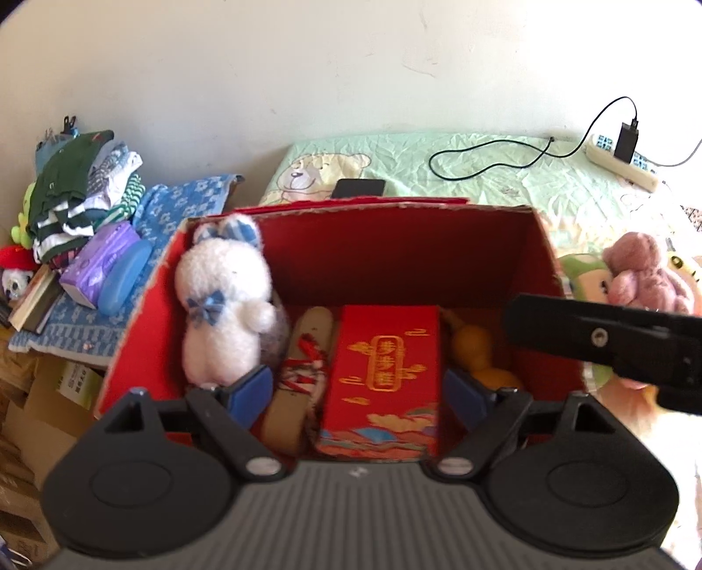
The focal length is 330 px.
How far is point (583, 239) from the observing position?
0.353m

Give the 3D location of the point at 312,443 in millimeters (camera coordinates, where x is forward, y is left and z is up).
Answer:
(227, 37, -115)

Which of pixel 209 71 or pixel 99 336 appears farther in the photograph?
pixel 209 71

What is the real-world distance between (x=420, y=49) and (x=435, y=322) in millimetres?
468

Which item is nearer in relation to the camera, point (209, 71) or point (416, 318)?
point (416, 318)

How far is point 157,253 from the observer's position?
0.456 m

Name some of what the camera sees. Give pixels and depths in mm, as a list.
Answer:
- bed (505,184): 435 mm
- red printed gift carton (384,373): 237 mm
- blue bow (210,308): 216 mm
- orange gourd-shaped toy (478,355): 246 mm
- open red cardboard box (395,259): 266 mm

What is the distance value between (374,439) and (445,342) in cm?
11.1

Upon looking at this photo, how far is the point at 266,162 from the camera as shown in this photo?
0.635 meters

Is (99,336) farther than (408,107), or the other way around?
(408,107)

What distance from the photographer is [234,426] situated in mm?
73

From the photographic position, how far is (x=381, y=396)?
22.7 cm

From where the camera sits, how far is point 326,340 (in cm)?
27.4

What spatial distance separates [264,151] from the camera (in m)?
0.614

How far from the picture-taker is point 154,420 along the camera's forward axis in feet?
0.227

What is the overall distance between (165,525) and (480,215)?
240 millimetres

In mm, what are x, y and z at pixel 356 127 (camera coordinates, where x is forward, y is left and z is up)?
(566, 10, 311)

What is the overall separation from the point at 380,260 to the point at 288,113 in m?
0.448
